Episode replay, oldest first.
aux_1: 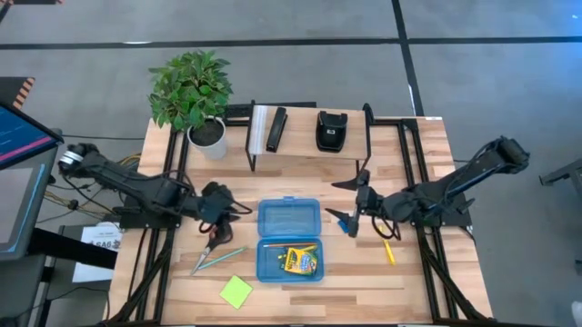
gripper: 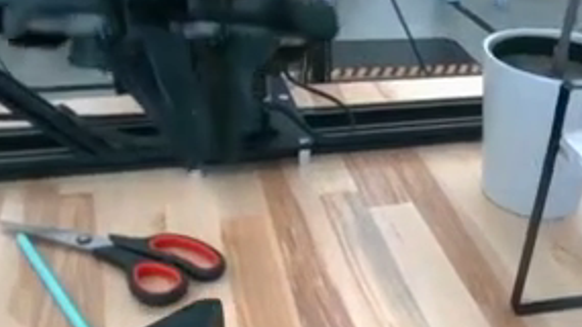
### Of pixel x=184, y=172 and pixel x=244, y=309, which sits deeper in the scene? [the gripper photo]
pixel x=184, y=172

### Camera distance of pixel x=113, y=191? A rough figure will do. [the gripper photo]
25 in

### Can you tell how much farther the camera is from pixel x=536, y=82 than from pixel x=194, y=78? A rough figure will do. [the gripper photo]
5 in

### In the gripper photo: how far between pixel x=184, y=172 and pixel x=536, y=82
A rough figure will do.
13 in

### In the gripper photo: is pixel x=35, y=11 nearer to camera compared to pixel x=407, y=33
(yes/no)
yes

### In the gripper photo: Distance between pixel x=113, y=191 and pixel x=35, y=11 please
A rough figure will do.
12 in

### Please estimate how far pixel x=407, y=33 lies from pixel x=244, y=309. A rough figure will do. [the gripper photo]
132 in

